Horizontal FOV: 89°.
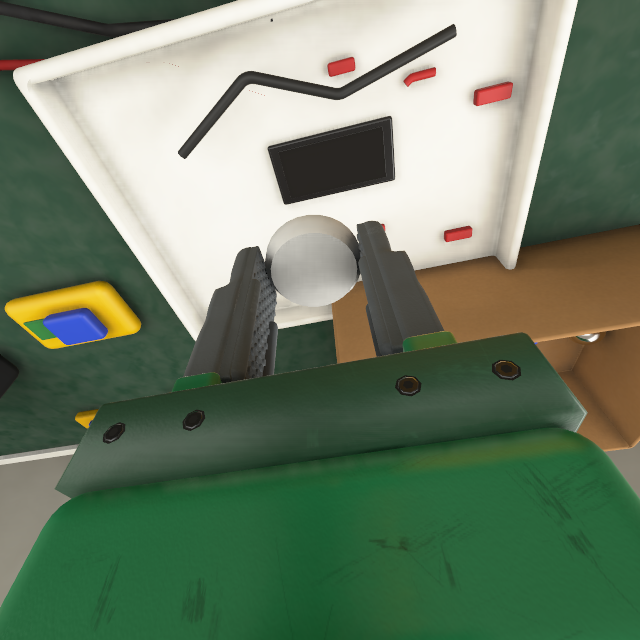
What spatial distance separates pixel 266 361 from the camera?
12.1 centimetres

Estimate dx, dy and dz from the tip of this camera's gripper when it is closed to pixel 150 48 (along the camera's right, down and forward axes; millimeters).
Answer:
(-182, -269, 204)

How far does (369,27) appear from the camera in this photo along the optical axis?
1.262 feet

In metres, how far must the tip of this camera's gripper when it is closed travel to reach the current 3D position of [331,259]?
0.014

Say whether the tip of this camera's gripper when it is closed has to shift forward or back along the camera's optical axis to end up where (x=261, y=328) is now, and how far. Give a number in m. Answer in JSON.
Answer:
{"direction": "back", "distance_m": 0.027}

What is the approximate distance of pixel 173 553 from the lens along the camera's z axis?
48 mm

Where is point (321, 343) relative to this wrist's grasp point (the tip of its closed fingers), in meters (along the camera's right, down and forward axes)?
(0.006, 0.082, 0.615)

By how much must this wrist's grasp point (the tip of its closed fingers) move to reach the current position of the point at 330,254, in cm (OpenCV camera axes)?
(0.7, -0.1, -1.3)

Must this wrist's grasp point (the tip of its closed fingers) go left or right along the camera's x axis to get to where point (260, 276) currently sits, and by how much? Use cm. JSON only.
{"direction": "left", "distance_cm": 2.2}

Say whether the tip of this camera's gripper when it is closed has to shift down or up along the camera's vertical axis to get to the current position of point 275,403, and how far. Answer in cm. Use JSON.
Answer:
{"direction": "down", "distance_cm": 4.4}

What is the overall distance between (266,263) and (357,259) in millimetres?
40

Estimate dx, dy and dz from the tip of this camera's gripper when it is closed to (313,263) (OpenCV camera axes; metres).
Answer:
(0.000, 0.003, -0.011)

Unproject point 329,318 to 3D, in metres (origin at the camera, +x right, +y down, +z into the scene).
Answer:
(0.018, -0.003, 0.632)

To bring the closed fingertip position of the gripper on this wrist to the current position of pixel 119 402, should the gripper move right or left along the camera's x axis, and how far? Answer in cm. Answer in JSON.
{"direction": "left", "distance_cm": 4.3}

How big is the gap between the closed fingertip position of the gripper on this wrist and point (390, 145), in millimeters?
398

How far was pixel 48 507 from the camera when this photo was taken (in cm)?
115.2

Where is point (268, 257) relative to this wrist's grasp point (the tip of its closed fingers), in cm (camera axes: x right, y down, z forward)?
(-1.9, 0.0, -1.0)

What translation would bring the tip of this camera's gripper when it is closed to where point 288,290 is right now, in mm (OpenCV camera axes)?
(-11, 14, -2)

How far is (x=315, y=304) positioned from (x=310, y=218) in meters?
0.040

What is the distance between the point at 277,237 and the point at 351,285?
39 mm
